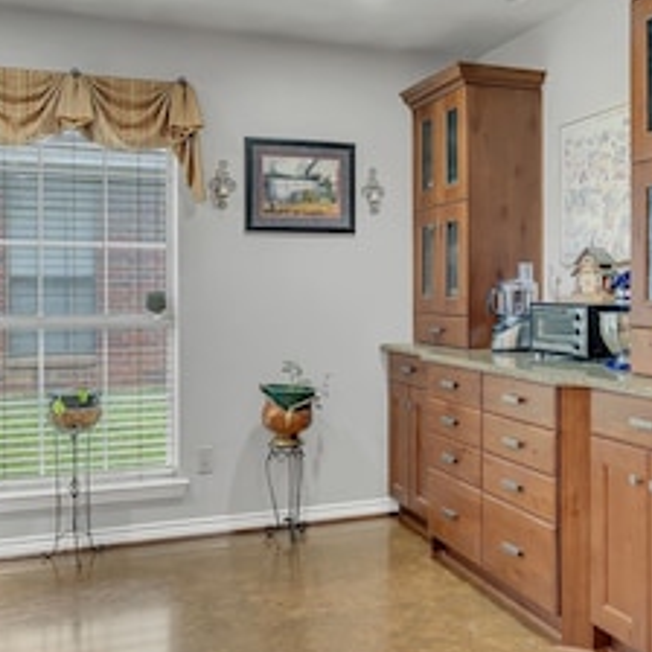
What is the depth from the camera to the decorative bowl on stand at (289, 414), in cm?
450.0
